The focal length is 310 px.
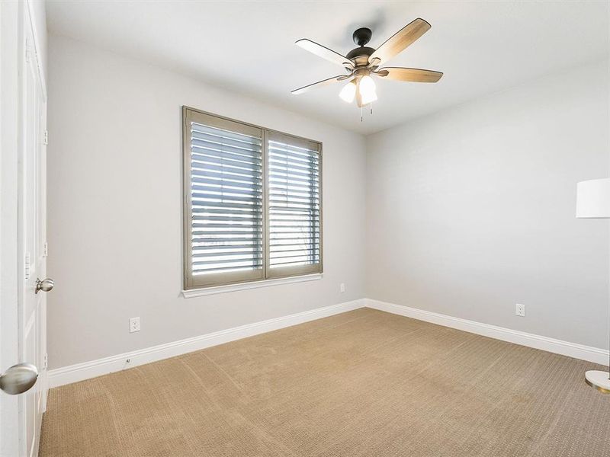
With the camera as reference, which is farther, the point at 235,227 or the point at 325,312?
the point at 325,312

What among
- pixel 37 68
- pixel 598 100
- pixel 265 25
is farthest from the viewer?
pixel 598 100

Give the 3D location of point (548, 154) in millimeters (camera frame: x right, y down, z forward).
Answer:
(2408, -735, 3053)

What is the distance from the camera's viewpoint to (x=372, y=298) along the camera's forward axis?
4.76 m

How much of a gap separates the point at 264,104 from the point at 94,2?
1.84 metres

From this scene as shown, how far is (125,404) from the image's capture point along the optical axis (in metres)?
2.13

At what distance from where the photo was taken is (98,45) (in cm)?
252

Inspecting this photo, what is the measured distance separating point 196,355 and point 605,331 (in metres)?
3.71

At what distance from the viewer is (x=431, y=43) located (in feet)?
8.18

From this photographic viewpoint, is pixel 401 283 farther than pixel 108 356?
Yes

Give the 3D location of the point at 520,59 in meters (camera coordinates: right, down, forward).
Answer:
(1.91, -1.51, 2.74)

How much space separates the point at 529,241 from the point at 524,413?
5.95ft

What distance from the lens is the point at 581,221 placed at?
2.85 meters

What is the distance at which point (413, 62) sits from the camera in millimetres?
2789

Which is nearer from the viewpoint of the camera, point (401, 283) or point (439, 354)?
point (439, 354)

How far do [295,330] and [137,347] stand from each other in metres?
1.67

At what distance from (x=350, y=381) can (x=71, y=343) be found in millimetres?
2208

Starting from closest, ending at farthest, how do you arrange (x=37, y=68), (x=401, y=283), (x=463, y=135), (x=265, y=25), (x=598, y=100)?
1. (x=37, y=68)
2. (x=265, y=25)
3. (x=598, y=100)
4. (x=463, y=135)
5. (x=401, y=283)

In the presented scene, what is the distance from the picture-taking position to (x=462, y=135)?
371 centimetres

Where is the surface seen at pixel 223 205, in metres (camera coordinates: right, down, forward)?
(-0.86, -0.25, 3.26)

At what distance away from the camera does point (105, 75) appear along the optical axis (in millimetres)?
2574

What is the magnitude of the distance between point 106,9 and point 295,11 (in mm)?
1299

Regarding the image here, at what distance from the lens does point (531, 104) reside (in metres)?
3.16
